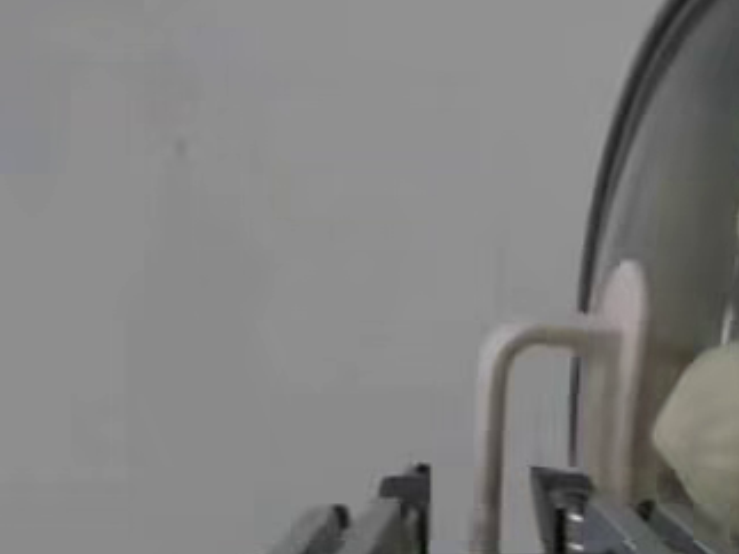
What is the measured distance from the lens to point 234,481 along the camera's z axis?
522mm

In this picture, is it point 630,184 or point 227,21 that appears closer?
point 630,184

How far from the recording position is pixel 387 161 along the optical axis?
51.5cm

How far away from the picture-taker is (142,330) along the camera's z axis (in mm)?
524

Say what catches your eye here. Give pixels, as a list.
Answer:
- glass lid [666, 136]

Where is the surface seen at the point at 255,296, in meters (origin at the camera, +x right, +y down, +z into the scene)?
(-0.076, 0.014, 0.520)

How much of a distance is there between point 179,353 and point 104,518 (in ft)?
0.410

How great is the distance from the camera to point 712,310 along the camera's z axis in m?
0.306

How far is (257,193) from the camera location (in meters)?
0.519

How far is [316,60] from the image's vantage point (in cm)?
51.7

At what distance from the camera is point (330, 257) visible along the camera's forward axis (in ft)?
1.698

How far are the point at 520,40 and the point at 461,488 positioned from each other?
311 millimetres

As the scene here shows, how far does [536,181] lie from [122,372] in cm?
31.0

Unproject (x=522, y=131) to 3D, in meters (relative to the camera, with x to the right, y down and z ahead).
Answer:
(0.106, -0.099, 0.511)

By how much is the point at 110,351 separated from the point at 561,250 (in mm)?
315

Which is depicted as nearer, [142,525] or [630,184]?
[630,184]

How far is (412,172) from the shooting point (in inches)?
20.26
